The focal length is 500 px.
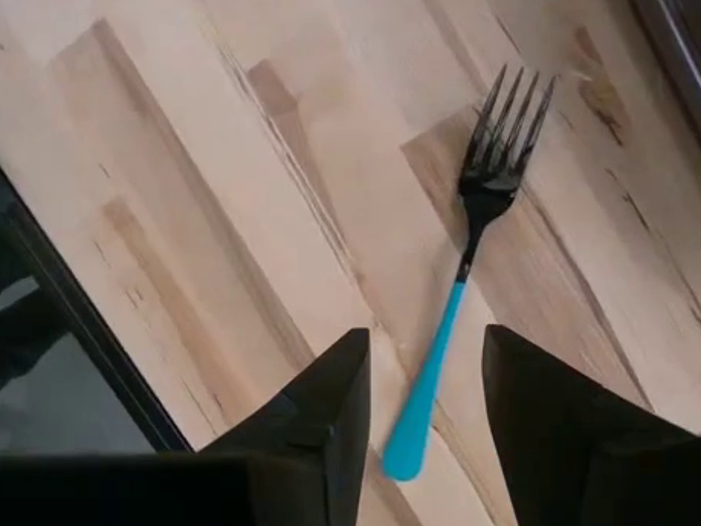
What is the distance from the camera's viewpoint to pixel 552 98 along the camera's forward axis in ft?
0.69

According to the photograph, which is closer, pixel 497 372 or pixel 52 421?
pixel 497 372

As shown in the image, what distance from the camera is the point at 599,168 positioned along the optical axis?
0.21 metres

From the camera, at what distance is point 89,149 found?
0.26 metres

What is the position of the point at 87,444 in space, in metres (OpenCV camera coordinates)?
(-0.165, 0.114, 0.320)

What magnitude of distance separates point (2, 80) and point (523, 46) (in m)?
0.26

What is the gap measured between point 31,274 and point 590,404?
0.30m

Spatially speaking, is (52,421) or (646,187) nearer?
(646,187)

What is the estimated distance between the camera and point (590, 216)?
0.22 metres

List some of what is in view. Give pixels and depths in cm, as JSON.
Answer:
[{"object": "blue-handled fork", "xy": [468, 275], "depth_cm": 23.3}]

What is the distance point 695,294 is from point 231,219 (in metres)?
0.22

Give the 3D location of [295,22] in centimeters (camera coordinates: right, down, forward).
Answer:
(-2.4, -10.8, 22.2)

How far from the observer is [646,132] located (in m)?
0.20

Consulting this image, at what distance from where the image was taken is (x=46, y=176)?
26.7 cm

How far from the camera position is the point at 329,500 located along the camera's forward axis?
6.0 centimetres

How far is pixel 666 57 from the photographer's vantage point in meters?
0.17

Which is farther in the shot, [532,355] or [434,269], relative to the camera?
[434,269]

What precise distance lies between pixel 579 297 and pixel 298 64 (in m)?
0.17
